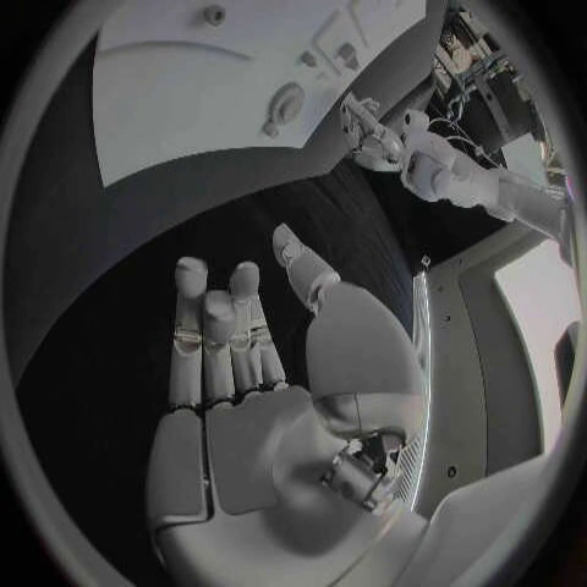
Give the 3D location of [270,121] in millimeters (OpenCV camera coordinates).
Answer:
(-27, -216, 207)

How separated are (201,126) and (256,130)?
9.8 centimetres

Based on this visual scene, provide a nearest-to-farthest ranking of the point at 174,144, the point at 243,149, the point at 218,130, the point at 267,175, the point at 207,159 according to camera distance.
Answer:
the point at 174,144 → the point at 218,130 → the point at 207,159 → the point at 243,149 → the point at 267,175

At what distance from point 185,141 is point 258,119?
112 millimetres

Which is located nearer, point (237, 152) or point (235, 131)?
point (235, 131)

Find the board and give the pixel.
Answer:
(185, 99)

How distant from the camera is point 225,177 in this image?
0.262 meters

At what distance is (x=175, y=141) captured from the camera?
0.126 metres

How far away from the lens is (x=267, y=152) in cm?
28.7

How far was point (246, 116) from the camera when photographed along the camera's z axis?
0.170 meters

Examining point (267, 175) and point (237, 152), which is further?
point (267, 175)

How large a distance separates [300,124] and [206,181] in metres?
0.202

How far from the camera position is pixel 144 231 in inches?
7.57

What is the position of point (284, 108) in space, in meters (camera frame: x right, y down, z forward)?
(-0.006, -0.217, 0.185)

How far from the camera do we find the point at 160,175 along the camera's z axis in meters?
0.151

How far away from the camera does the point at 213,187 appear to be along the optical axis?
0.849 ft

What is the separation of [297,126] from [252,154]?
0.103m

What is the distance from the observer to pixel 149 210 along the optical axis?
6.88 inches
